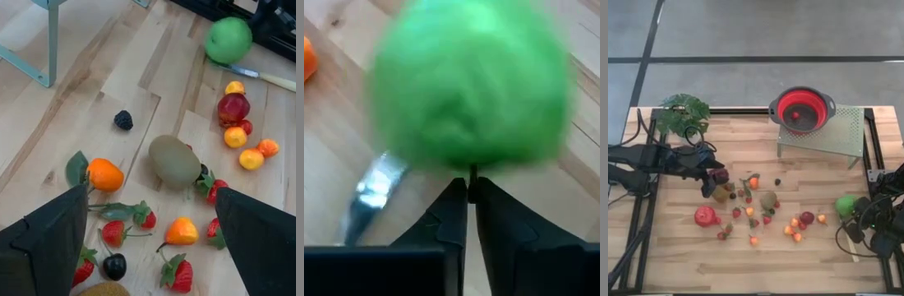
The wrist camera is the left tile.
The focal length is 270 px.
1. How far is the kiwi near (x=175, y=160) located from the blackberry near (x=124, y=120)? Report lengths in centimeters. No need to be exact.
9 centimetres
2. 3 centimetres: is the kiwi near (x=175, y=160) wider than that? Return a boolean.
true
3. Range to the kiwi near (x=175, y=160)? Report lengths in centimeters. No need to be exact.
32 centimetres
